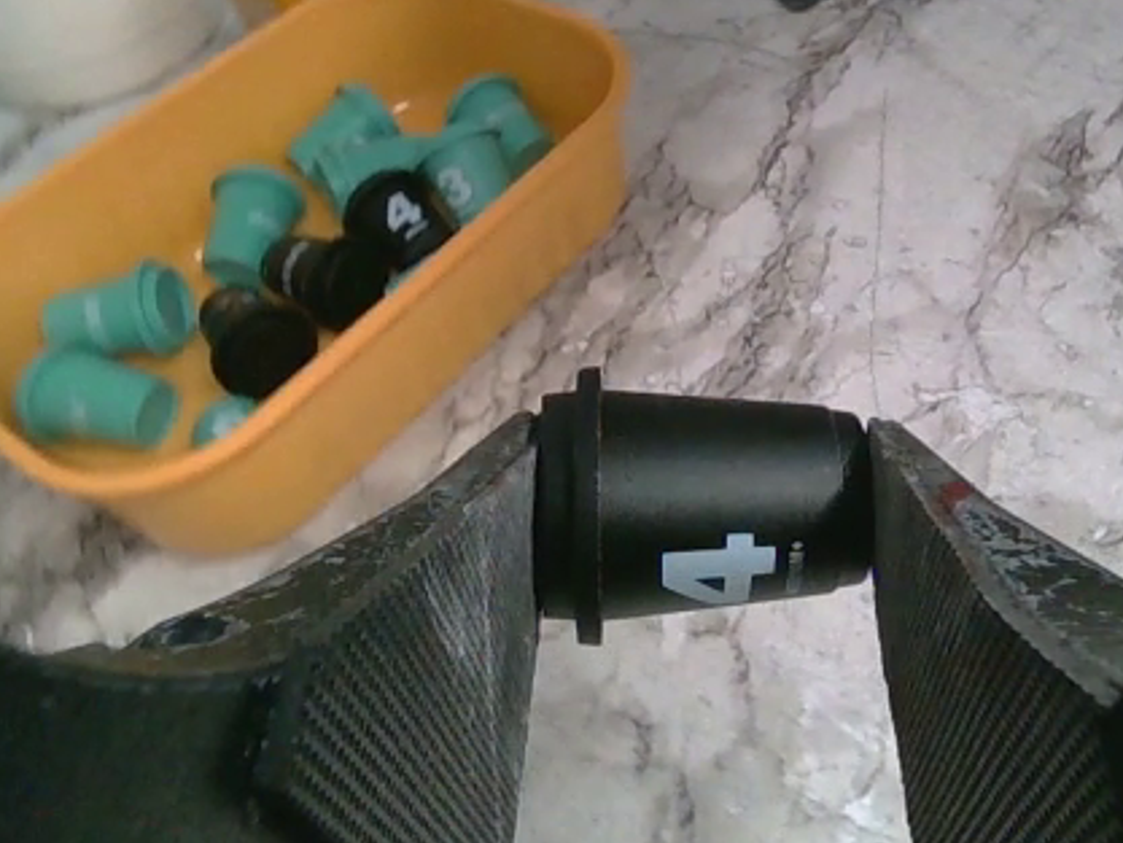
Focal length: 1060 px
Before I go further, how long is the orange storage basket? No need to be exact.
about 24 centimetres
